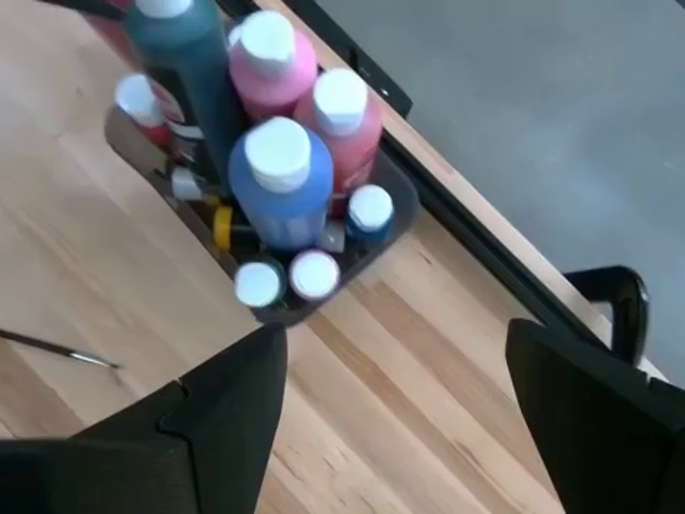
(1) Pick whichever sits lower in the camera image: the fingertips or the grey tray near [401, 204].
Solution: the fingertips
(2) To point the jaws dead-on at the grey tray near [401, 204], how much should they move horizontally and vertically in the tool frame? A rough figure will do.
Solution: right 2 cm and down 2 cm
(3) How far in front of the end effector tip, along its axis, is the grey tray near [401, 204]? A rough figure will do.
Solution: 21 cm
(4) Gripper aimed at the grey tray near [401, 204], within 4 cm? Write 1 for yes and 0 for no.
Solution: 1
